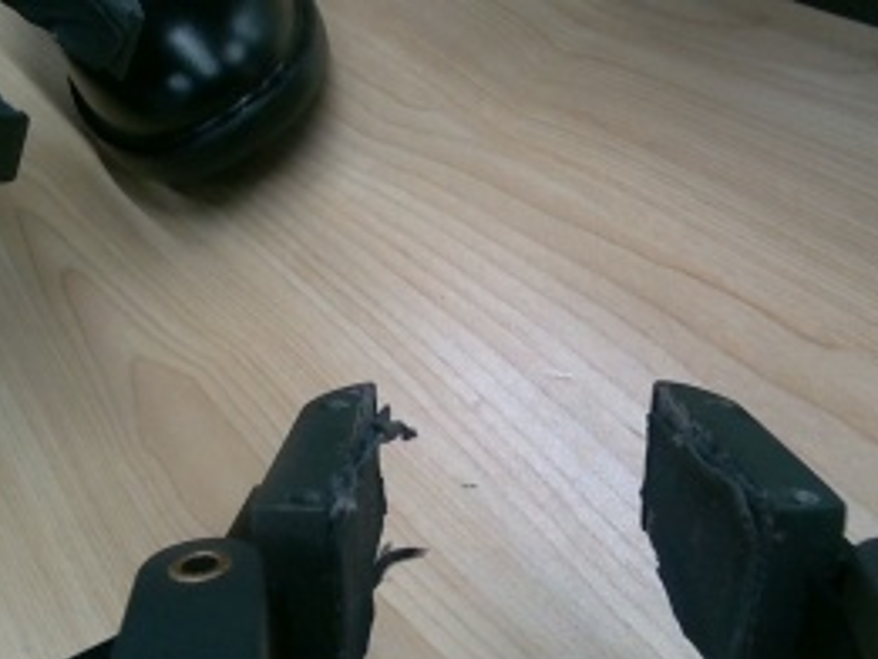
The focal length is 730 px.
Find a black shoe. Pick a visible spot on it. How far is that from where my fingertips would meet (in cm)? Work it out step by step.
Where the fingertips would meet: pixel (513, 446), depth: about 11.2 cm
Black shoe: pixel (216, 89), depth: about 22.4 cm
Ahead = object depth - fingertip depth = 22.4 - 11.2 = 11.2 cm
Right of the fingertips: about -8.2 cm
Down from the fingertips: about -10.3 cm
Straight-line distance = sqrt(ahead^2 + right^2 + down^2) = sqrt(11.2^2 + (-8.2)^2 + (-10.3)^2) = 17.3 cm
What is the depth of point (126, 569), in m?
0.188
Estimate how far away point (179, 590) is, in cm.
6.5
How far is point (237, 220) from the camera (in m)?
0.249
